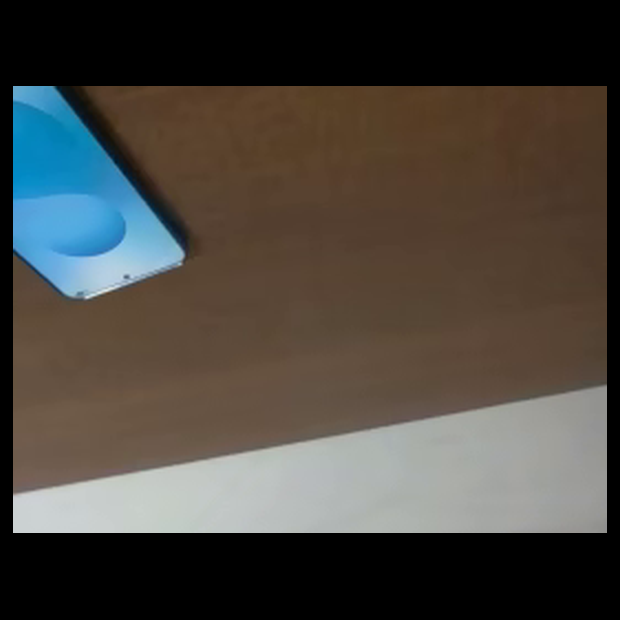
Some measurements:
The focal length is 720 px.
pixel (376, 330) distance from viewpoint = 49 centimeters
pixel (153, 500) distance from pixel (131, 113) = 40 centimeters
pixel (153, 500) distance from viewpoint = 61 centimeters
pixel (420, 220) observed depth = 40 centimeters
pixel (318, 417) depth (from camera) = 59 centimeters
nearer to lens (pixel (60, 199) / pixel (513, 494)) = Pixel (60, 199)
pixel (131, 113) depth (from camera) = 31 centimeters
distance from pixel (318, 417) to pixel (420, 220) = 24 centimeters
